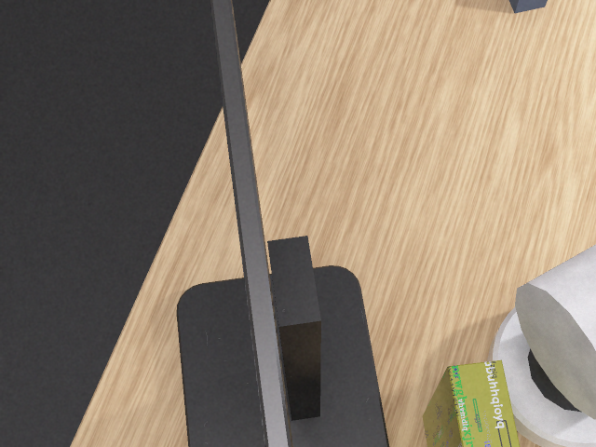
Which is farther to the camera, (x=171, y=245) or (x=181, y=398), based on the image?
(x=171, y=245)

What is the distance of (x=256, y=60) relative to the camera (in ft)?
3.063

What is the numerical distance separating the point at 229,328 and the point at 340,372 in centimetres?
10.7

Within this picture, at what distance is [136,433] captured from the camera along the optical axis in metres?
0.780

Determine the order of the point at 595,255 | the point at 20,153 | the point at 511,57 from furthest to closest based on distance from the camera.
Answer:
the point at 20,153, the point at 511,57, the point at 595,255

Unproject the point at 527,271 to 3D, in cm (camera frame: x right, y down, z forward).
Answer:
(21.3, 4.5, 83.3)

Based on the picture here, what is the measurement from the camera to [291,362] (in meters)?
0.600

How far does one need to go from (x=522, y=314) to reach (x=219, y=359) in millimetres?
278

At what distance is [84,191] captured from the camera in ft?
5.259

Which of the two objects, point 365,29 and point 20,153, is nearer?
point 365,29

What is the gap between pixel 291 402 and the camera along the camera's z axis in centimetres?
70.9

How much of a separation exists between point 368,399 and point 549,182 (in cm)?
28.1

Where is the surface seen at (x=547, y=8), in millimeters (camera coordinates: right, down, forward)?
(265, -228, 953)

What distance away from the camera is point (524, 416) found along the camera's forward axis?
744 mm

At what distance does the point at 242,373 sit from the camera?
78.9 cm

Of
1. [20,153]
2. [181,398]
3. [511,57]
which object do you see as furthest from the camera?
[20,153]

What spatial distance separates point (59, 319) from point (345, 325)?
32.78 inches

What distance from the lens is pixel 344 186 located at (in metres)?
0.872

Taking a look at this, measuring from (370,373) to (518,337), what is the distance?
5.18 inches

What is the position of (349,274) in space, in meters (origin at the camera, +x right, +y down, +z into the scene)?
(0.048, 0.047, 0.825)

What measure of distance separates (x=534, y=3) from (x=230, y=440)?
546 mm

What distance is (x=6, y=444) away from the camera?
142.4 cm

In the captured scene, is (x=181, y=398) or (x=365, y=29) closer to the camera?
(x=181, y=398)
